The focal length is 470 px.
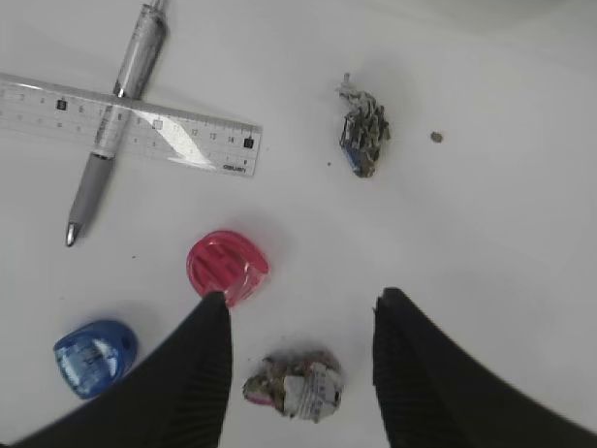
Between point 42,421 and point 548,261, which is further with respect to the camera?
point 42,421

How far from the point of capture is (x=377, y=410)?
284 mm

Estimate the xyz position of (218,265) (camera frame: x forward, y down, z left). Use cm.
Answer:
(26.0, 2.2, 4.3)

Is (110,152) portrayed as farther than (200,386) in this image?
Yes

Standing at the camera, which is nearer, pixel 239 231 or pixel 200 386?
pixel 200 386

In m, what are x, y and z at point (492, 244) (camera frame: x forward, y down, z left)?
(0.263, 0.011, -0.107)

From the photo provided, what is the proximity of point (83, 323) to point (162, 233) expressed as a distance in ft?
0.239

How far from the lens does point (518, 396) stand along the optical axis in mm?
75

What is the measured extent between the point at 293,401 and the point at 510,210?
0.508ft

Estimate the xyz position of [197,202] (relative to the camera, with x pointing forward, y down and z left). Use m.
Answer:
(0.270, -0.012, 0.057)

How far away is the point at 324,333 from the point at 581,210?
0.512 feet

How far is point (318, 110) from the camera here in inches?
10.19

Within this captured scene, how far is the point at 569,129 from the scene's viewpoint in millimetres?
251

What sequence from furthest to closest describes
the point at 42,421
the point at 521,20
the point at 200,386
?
the point at 42,421 → the point at 521,20 → the point at 200,386

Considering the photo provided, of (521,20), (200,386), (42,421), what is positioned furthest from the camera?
(42,421)

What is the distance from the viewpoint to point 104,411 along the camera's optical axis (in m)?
0.069

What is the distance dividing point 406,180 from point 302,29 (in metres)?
0.100

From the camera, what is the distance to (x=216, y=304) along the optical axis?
0.104 metres

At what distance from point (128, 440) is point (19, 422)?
0.296m

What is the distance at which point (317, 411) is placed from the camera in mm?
250

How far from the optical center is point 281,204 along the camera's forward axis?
268mm

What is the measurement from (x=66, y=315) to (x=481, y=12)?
28.7 centimetres

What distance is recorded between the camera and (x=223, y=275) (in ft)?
0.856
